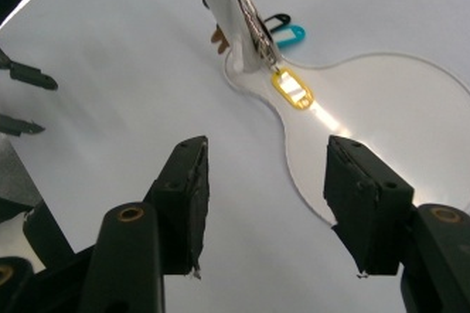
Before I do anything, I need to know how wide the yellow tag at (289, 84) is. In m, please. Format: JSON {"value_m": 0.022}
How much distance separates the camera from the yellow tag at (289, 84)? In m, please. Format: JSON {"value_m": 0.306}
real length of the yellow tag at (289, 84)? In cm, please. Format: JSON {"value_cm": 4.6}
